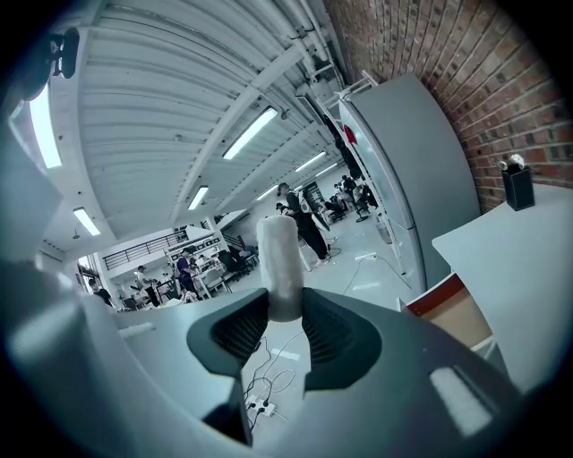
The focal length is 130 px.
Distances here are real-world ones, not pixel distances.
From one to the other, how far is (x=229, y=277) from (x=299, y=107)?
524.3 cm

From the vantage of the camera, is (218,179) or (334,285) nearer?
(334,285)

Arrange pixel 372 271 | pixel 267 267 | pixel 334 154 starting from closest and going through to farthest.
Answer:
pixel 267 267, pixel 372 271, pixel 334 154

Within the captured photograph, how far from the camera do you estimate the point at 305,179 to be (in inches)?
193.30

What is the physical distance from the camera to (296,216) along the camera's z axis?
2.38 meters

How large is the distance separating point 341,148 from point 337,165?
128.36 inches

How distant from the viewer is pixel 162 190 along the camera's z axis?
2.39 m

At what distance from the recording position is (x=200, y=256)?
3.81 metres

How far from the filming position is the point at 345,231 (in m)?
3.82

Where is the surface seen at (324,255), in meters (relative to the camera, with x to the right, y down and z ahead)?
(0.720, 0.560, 2.434)

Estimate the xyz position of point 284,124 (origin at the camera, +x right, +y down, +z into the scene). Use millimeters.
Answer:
(-34, -2194, 2551)

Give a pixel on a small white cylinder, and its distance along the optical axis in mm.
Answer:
[280, 264], 102 mm

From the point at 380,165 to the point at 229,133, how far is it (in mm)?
2518

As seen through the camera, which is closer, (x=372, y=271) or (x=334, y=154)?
(x=372, y=271)

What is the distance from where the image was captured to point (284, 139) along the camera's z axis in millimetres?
3100

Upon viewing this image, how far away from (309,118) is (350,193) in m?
3.02

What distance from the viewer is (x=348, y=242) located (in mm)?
2812

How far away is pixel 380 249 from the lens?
6.023ft
